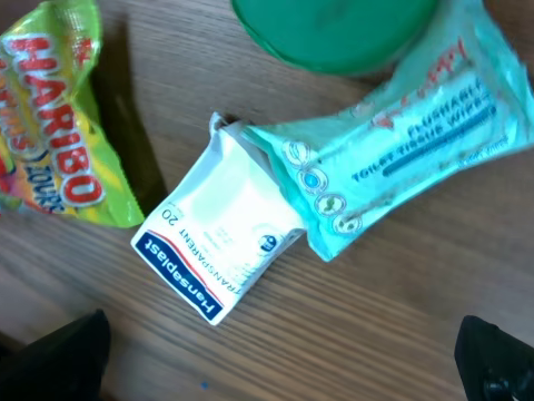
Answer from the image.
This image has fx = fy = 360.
Q: What forward distance along the approach axis separates the fingertips from the teal packet at (457,115)? Answer in m. No need to be exact. Reply in plain English.
A: The teal packet at (457,115) is 0.07 m ahead.
Q: What forward distance along the approach axis separates the fingertips from the round container at (332,37)? Answer in m. No need to be exact. Reply in plain English.
A: The round container at (332,37) is 0.05 m ahead.
Q: How far is the round container at (332,37) from the tool's pointing line, up or down, in the wrist camera image? Answer in m. No need to be exact. Reply in plain English.
A: Shift 0.07 m up to line up.
